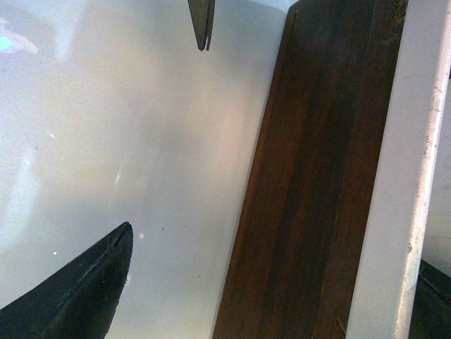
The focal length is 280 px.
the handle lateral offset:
Right: 4 cm.
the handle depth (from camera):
8 cm.
